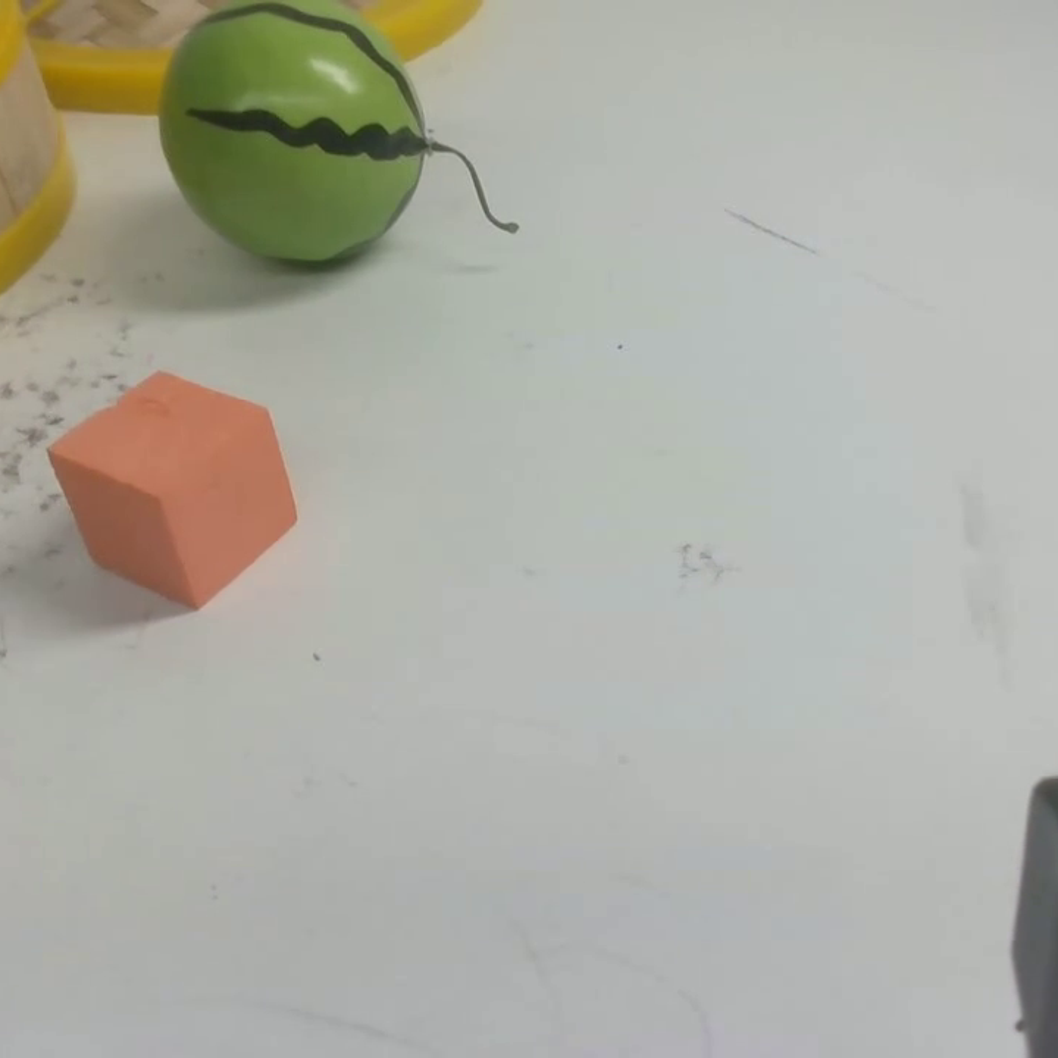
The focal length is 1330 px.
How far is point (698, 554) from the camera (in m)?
0.316
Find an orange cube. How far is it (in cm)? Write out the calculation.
Location: (168, 465)
Edge pixels: (88, 550), (273, 426)
Span in the image = sqrt((273 - 88)^2 + (550 - 426)^2) = 223 px
Real span ≈ 5.4 cm
Depth = focal length * real span / span in the image = 1330 * 5.4 / 223 = 32.2 cm
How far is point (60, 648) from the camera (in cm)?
30.5
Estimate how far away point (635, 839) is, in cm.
25.9
